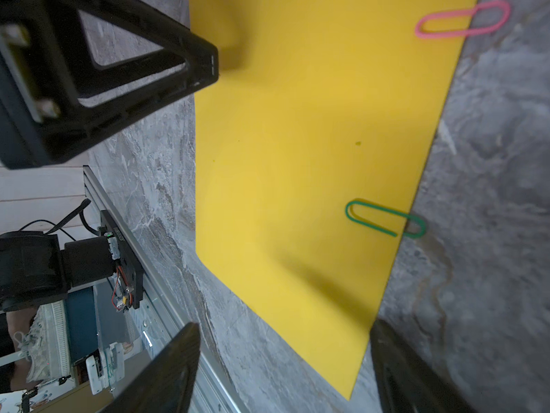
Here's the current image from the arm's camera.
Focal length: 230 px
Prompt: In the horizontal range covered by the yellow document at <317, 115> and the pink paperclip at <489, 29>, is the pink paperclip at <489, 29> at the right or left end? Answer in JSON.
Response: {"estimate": "right"}

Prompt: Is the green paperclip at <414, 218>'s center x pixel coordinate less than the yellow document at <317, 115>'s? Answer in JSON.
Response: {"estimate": "no"}

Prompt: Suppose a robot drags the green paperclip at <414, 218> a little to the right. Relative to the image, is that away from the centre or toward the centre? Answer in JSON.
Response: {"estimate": "away from the centre"}

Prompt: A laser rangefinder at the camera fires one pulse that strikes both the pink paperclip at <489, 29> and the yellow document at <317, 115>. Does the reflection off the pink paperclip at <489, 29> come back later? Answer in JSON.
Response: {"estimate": "no"}

